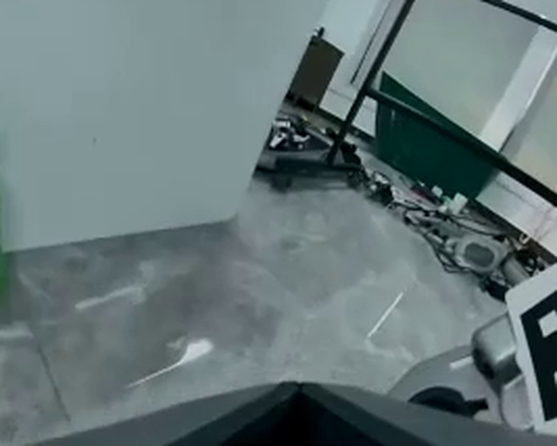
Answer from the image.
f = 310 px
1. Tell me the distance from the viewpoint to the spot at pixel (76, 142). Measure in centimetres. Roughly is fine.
~38 cm
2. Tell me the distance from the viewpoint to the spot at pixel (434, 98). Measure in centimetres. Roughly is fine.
~261 cm
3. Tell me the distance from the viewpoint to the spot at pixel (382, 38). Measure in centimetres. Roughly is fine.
~283 cm
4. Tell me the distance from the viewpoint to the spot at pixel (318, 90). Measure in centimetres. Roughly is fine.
~318 cm
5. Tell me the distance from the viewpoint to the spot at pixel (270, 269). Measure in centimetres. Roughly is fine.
~61 cm
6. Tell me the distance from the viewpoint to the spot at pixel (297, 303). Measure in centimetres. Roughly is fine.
~55 cm
